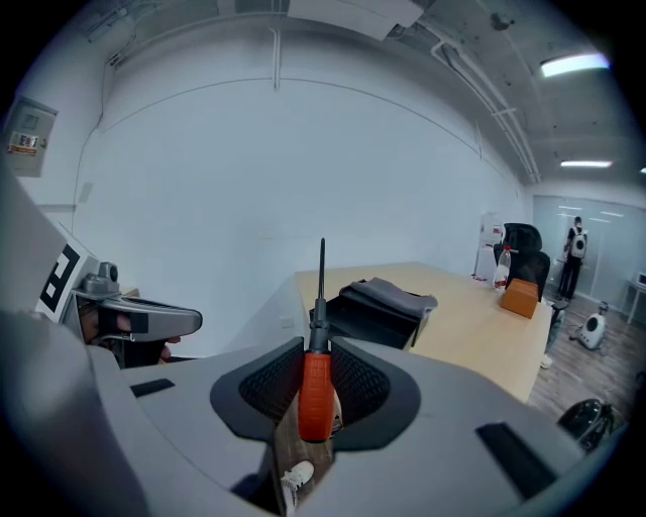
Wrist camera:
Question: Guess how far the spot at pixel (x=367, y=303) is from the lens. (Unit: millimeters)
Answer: 399 mm or so.

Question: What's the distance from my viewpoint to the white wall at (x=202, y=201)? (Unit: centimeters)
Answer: Roughly 72.6 cm from the viewpoint.

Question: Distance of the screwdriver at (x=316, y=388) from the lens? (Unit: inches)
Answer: I'd say 3.2 in.

